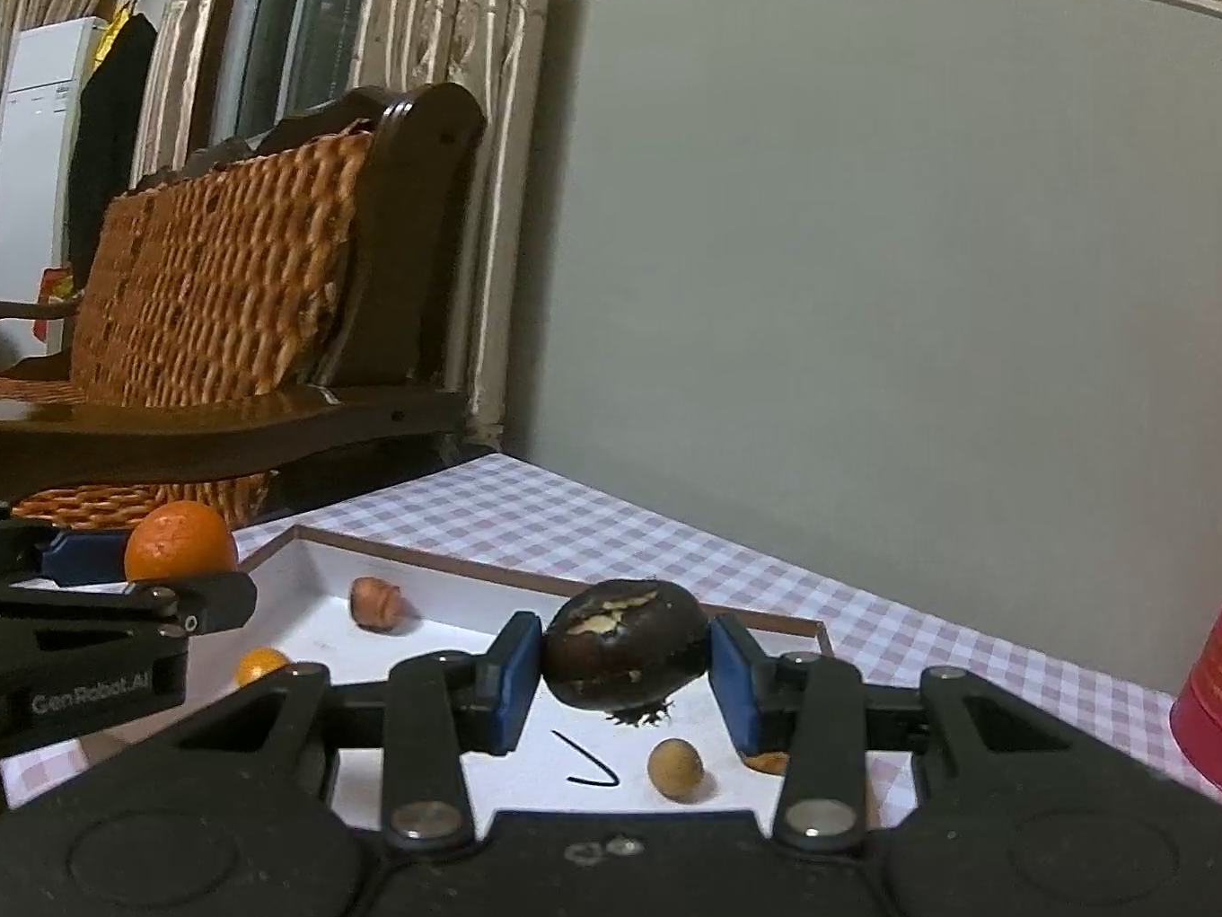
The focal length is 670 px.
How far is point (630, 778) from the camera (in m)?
0.285
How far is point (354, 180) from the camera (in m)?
0.599
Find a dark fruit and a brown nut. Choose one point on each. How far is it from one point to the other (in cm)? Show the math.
Dark fruit: pixel (622, 654), depth ≈ 12.5 cm
Brown nut: pixel (675, 768), depth ≈ 26.7 cm
Offset in the image plane ≈ 9.7 cm
Depth offset = 26.7 − 12.5 = 14.2 cm
Distance = √(offset in the image plane² + depth offset²) = √(9.7² + 14.2²) = 17.2 cm
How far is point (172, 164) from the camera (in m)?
1.259
